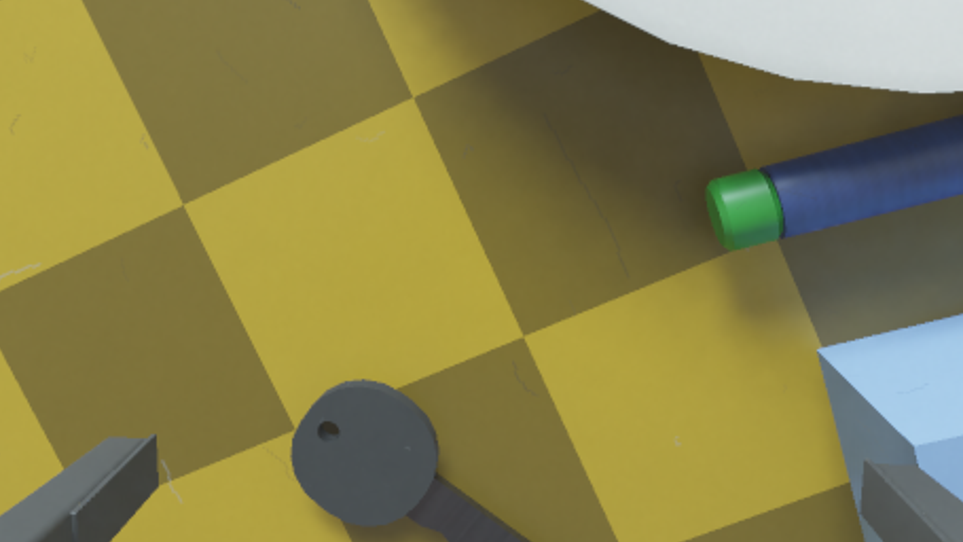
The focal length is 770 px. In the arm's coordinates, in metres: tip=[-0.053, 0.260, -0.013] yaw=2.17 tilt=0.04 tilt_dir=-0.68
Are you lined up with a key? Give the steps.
Key: at (405, 479)
Where the gripper would land: (512, 370)
Offset right in the image ≈ -0.018 m
Offset up in the image ≈ -0.019 m
Image right, in the arm's axes = (cos(yaw), sin(yaw)) = (cos(2.17), sin(2.17)) = (-0.564, 0.826)
Image up, in the arm's axes = (-sin(yaw), cos(yaw)) = (-0.826, -0.564)
Move = offset right × image right + offset up × image up = -0.018 × (-0.564, 0.826) + (-0.019) × (-0.826, -0.564) = (0.026, -0.004) m
Target = tip + move = (-0.053, 0.260) + (0.026, -0.004) = (-0.027, 0.256) m
Distance to move = √(0.026² + (-0.004)²) = 0.026 m
Lined up (within 0.02 m)? 0.026 ≥ 0.02, so no
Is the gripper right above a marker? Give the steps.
Marker: at (864, 178)
Where the gripper would land: (512, 370)
Offset right in the image ≈ 0.051 m
Offset up in the image ≈ 0.035 m
Image right, in the arm's axes = (cos(yaw), sin(yaw)) = (cos(2.17), sin(2.17)) = (-0.564, 0.826)
Image up, in the arm's axes = (-sin(yaw), cos(yaw)) = (-0.826, -0.564)
Move = offset right × image right + offset up × image up = 0.051 × (-0.564, 0.826) + 0.035 × (-0.826, -0.564) = (-0.058, 0.022) m
Target = tip + move = (-0.053, 0.260) + (-0.058, 0.022) = (-0.111, 0.282) m
Distance to move = √((-0.058)² + 0.022²) = 0.062 m
Lined up (within 0.02 m)? 0.062 ≥ 0.02, so no
